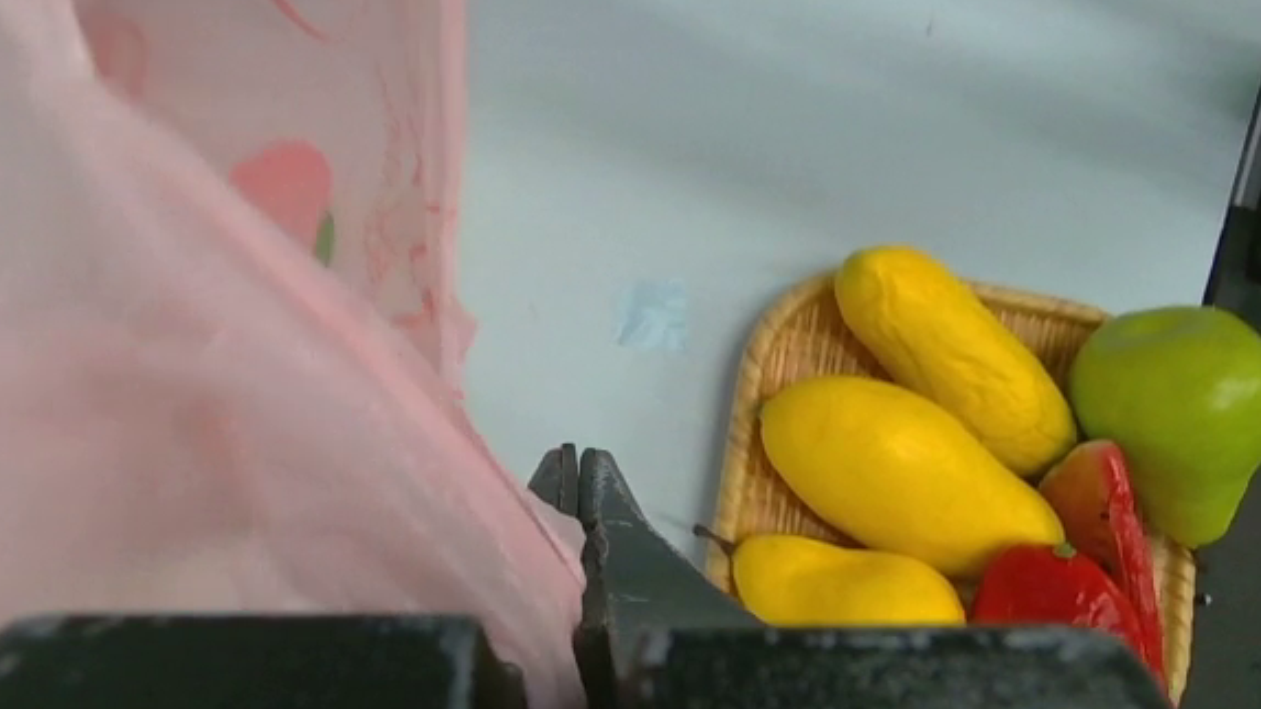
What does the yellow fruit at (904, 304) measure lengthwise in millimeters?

around 114 millimeters

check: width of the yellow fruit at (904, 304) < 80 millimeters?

yes

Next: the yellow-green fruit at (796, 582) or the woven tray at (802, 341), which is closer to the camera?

the yellow-green fruit

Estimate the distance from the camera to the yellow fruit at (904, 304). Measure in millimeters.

around 328 millimeters

